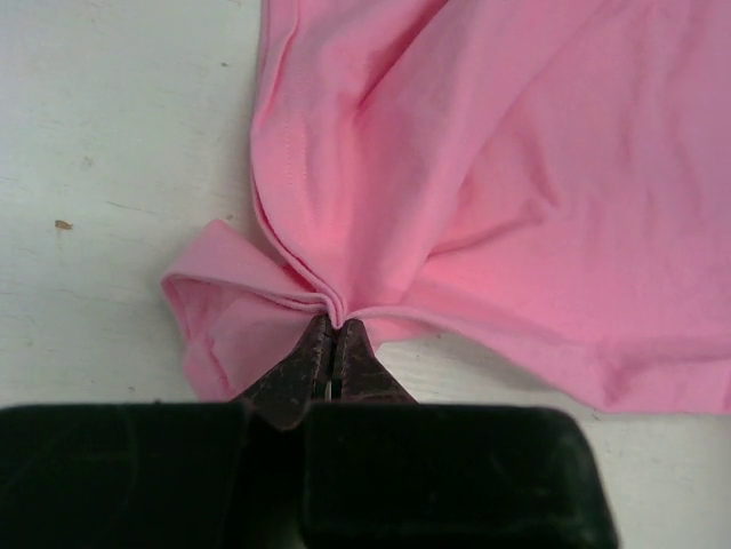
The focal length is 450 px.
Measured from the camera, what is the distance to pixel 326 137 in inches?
7.98

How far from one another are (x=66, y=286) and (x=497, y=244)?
0.208 m

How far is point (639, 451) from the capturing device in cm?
28.3

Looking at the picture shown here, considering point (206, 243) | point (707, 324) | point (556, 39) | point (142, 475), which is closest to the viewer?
point (142, 475)

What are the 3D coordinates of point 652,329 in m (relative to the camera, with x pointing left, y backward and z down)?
(-0.175, -0.262, 0.030)

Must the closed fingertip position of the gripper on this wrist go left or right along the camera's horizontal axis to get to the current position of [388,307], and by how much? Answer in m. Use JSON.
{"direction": "right", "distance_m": 0.019}

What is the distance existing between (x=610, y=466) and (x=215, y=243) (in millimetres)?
271

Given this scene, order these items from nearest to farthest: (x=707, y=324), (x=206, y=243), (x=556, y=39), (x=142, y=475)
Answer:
(x=142, y=475)
(x=206, y=243)
(x=556, y=39)
(x=707, y=324)

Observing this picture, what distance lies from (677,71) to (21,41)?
340 millimetres

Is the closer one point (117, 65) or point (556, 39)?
point (117, 65)

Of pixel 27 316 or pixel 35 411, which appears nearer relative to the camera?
pixel 35 411

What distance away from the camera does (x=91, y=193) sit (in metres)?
0.197

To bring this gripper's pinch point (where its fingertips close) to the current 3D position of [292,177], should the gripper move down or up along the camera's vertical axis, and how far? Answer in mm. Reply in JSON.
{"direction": "up", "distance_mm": 61}

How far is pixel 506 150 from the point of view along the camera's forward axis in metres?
0.238

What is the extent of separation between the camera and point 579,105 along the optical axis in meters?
0.248

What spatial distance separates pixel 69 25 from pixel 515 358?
0.843 ft

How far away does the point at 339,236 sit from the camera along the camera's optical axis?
0.202 m

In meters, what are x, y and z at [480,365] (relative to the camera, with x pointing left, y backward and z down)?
(-0.069, -0.250, 0.048)

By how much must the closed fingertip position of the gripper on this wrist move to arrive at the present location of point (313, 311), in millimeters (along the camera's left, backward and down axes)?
(11, -16, -5)

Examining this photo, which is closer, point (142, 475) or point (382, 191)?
point (142, 475)

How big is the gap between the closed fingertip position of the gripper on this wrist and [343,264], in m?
0.052

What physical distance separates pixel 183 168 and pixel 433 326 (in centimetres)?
14.2

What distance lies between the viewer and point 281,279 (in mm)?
176

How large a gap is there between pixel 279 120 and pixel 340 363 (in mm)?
135

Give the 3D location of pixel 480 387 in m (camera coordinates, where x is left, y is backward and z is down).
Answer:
(-0.069, -0.251, 0.061)

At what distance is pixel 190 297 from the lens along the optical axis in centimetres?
19.4

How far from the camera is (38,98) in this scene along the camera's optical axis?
0.621 feet
